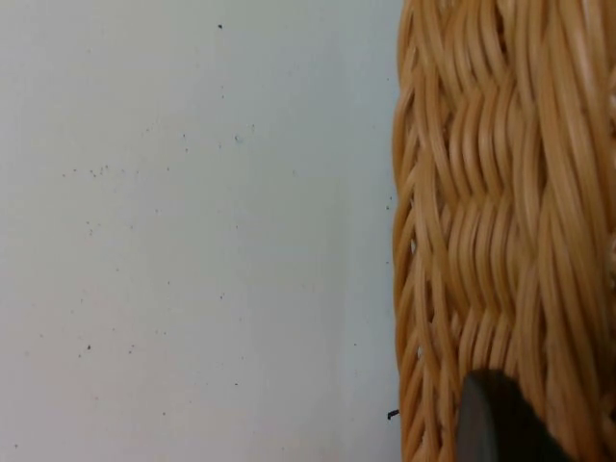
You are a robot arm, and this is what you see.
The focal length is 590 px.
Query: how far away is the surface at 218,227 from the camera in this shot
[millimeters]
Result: Around 243 mm
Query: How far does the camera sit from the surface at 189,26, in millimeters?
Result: Around 237 mm
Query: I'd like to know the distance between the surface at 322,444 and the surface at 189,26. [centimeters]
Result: Around 18.7 cm
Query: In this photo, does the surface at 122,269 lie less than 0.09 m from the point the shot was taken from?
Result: Nope
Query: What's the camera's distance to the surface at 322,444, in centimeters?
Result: Around 26.5 cm
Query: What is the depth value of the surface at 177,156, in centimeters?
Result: Around 23.3 cm
